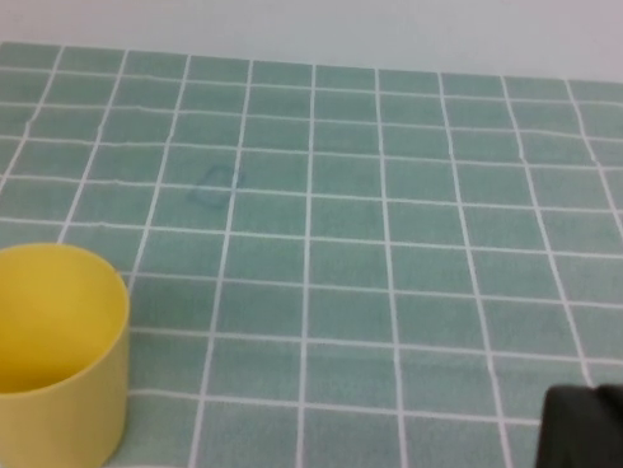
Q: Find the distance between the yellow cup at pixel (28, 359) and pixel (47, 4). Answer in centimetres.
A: 33.5 centimeters
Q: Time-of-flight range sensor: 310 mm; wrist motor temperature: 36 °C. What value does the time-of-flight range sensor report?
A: The time-of-flight range sensor reports 310 mm.
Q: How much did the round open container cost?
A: Can't tell from the photo.
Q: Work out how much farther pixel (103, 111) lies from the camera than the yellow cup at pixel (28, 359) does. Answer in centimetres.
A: 19.5 centimeters
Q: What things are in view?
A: A yellow cup, a green surface with a pale grid, and a dark object at the edge.
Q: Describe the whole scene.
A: A green surface marked with a grid of pale lines fills most of the view, with a plain light area beyond its far edge. A yellow cup stands at the lower left, partly cut off by the frame. A dark, blurry object shows at the lower right corner, and there is a faint bluish mark on the surface toward the upper left.
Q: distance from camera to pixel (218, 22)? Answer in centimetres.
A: 58.9 centimeters
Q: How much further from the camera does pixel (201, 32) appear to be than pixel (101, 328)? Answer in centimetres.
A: 25.5 centimeters
